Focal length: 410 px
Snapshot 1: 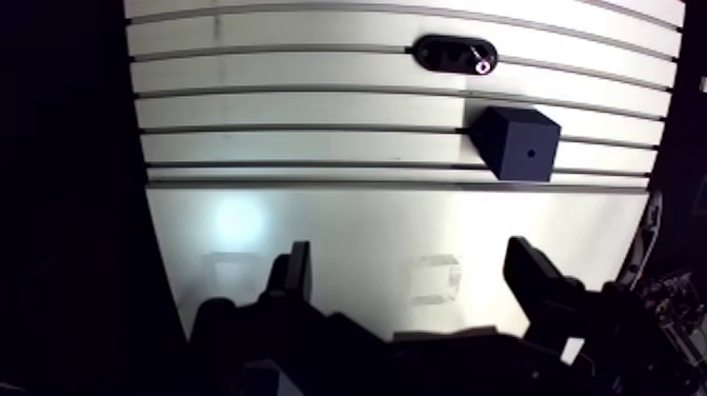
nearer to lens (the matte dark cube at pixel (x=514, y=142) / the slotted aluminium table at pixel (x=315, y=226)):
matte dark cube
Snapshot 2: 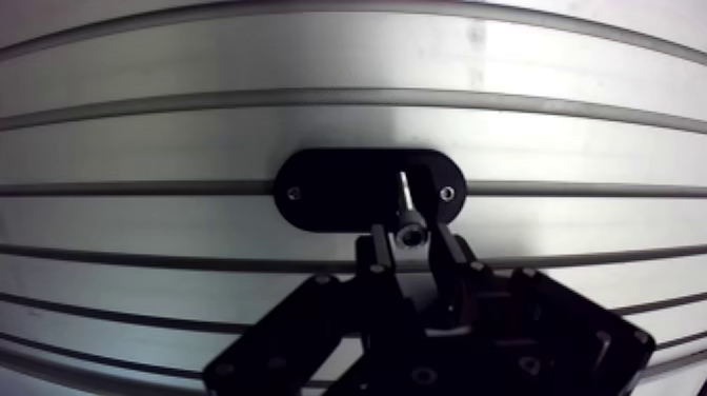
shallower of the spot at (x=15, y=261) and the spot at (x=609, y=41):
spot at (x=609, y=41)
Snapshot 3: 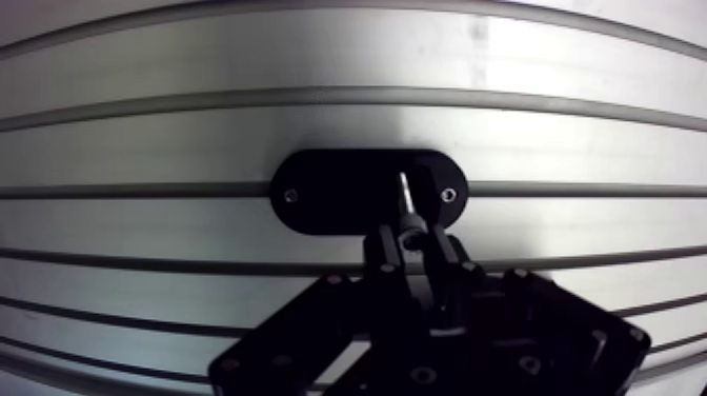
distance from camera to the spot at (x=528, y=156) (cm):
20.8
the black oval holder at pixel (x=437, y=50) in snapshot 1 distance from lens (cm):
44.0
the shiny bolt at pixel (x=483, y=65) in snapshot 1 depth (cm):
44.7
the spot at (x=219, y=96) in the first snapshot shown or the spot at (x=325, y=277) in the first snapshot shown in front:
spot at (x=219, y=96) in the first snapshot shown
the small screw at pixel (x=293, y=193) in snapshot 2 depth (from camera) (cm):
21.4
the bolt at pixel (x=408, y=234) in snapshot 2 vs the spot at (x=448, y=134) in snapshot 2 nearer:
bolt at pixel (x=408, y=234) in snapshot 2
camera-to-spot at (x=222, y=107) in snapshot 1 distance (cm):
48.2
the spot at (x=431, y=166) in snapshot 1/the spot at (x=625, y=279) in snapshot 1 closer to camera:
spot at (x=431, y=166) in snapshot 1
